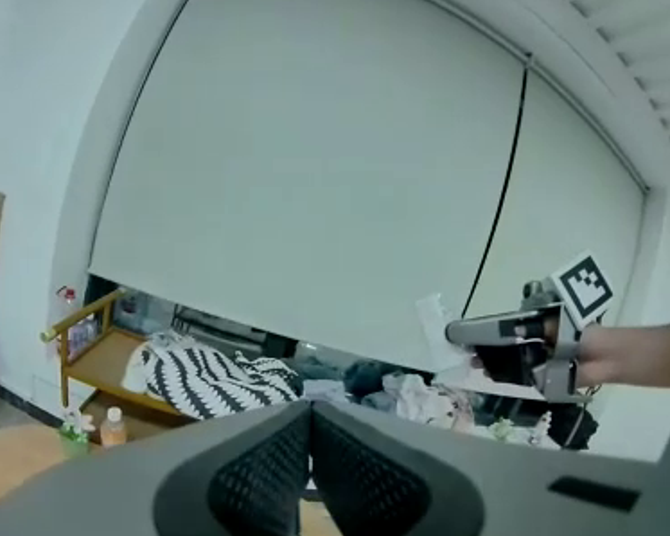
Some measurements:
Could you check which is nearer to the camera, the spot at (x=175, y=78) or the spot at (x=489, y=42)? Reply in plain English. Going with the spot at (x=175, y=78).
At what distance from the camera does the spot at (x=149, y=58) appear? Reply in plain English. Somewhere near 835 millimeters.
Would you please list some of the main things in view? In view are a large pale window covering, a wooden-framed piece of furniture, a black-and-white patterned cloth, a pile of fabrics, a small bottle, a hand-held device with a square marker, and someone's arm.
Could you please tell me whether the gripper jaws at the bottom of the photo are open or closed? Closed, or nearly so.
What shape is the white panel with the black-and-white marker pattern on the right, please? It is square, and it is tilted at an angle.
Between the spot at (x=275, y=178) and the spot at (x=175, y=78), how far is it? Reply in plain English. It's about 637 millimeters.
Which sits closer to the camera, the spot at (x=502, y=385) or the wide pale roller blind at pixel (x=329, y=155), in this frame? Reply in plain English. Closer: the wide pale roller blind at pixel (x=329, y=155)
